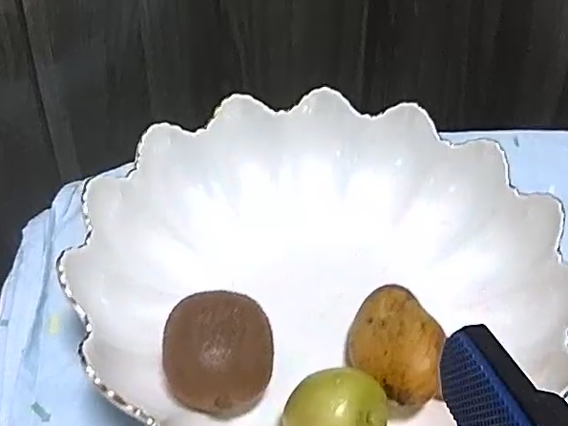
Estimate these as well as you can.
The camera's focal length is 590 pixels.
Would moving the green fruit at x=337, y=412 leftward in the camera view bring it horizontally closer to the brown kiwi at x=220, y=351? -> Yes
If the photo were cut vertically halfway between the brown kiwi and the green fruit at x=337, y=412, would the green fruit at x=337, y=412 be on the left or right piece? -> Right
